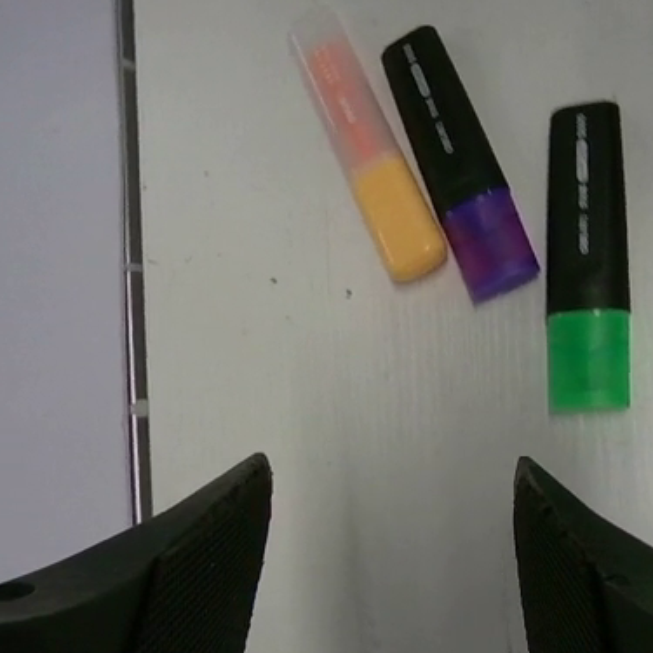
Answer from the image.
- In a straight line, how far is the green marker @ (585, 225) from the fingertips?
(A) 252 mm
(B) 59 mm
(C) 28 mm
(D) 122 mm
- D
- What distance lies between the purple marker @ (455, 155) and the tips of the gripper?
(A) 68 mm
(B) 139 mm
(C) 33 mm
- B
